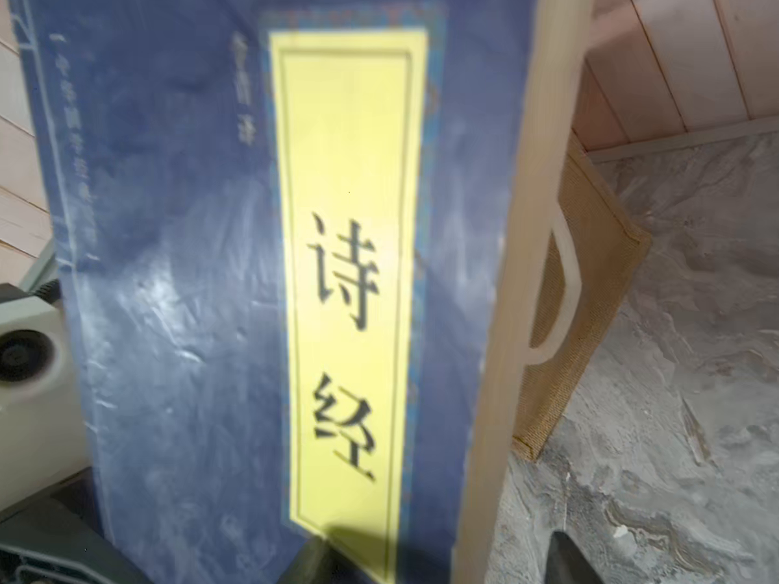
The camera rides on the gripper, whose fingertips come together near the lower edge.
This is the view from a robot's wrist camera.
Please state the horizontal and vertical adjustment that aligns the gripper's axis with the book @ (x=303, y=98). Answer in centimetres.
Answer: left: 2.5 cm and up: 8.5 cm
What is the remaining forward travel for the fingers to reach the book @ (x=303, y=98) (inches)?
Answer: 0.8 in
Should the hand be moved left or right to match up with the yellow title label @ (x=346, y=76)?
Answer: left
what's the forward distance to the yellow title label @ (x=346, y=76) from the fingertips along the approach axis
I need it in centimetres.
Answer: 1.5 cm
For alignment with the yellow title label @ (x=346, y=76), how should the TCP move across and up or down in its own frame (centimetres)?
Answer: left: 1.6 cm and up: 8.8 cm
